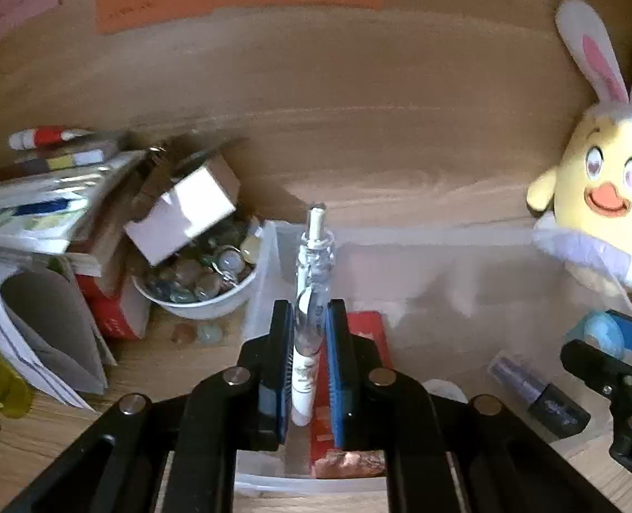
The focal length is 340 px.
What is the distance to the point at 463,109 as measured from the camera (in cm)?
25.3

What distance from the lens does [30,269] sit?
4.93 inches

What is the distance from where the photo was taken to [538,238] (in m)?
0.244

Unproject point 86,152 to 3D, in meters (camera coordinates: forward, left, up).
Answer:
(0.185, 0.157, 0.067)

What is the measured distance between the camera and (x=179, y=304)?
0.681ft

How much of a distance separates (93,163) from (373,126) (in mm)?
212

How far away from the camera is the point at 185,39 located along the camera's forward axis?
0.189 m

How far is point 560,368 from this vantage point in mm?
212

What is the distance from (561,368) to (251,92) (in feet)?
1.069

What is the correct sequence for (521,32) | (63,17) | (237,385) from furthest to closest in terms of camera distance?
(521,32) → (63,17) → (237,385)

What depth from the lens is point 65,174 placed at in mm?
166

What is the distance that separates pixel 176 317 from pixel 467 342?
23.1cm

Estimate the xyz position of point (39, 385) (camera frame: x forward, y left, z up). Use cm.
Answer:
(18.0, 20.7, -10.5)

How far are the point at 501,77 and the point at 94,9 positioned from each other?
332mm

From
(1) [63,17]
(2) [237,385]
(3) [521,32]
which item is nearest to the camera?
(2) [237,385]

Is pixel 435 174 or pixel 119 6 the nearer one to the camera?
pixel 119 6

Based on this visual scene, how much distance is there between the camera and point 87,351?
0.621 feet

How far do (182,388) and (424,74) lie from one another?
0.976 feet

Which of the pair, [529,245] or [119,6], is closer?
[119,6]

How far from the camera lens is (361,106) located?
0.244 m

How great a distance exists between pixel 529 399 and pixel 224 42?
32.0cm

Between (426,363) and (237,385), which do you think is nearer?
(237,385)

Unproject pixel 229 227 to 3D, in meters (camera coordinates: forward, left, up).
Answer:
(0.244, 0.063, 0.021)
